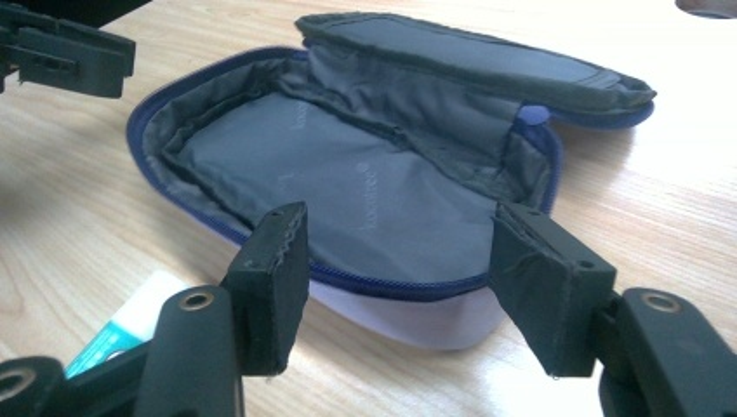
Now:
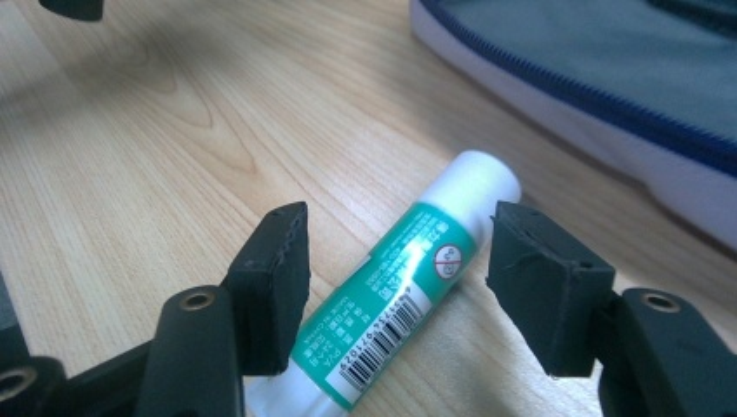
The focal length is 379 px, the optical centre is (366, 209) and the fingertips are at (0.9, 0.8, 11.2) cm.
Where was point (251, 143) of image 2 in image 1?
[24, 286]
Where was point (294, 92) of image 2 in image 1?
[71, 233]
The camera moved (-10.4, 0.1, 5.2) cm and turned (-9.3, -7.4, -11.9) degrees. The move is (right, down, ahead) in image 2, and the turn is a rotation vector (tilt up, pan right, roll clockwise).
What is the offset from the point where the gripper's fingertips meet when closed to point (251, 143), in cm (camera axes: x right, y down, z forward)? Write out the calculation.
Same point in image 1: (24, 286)
Lens distortion: small
With the camera's turn undone = (24, 286) rotated by (9.3, 7.4, 11.9) degrees = (104, 160)
Disparity in x = 104 - 251 = -147 px
Pixels from centre = 104 - 366 = -262 px
Depth = (focal length × move right - pixels from centre × move ahead) / disparity = (379 × (-10.4) - (-262) × 5.2) / (-147) = (-3941.6 - (-1362.4)) / (-147) = -2579.2 / (-147) = 17.5 cm
Right of the camera = (x - centre x) × depth / focal length = (251 - 366) × 17.5 / 379 = -5.3 cm
Down from the camera = (y - centre y) × depth / focal length = (143 - 209) × 17.5 / 379 = -3.0 cm
Offset = (right, down, depth) - fingertips = (-5.3, -3.0, 17.5) - (0.9, 0.8, 11.2) = (-6.2, -3.8, 6.3) cm
If I closed now, would that point be between the fingertips? no
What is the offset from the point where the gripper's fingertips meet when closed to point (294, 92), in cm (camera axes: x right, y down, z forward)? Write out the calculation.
Same point in image 1: (71, 233)
Lens distortion: small
With the camera's turn undone = (71, 233) rotated by (9.3, 7.4, 11.9) degrees = (146, 120)
Disparity in x = 146 - 294 = -148 px
Pixels from centre = 146 - 366 = -220 px
Depth = (focal length × move right - pixels from centre × move ahead) / disparity = (379 × (-10.4) - (-220) × 5.2) / (-148) = (-3941.6 - (-1144)) / (-148) = -2797.6 / (-148) = 18.9 cm
Right of the camera = (x - centre x) × depth / focal length = (294 - 366) × 18.9 / 379 = -3.6 cm
Down from the camera = (y - centre y) × depth / focal length = (92 - 209) × 18.9 / 379 = -5.8 cm
Offset = (right, down, depth) - fingertips = (-3.6, -5.8, 18.9) - (0.9, 0.8, 11.2) = (-4.5, -6.6, 7.7) cm
If I closed now, would that point be between the fingertips? no
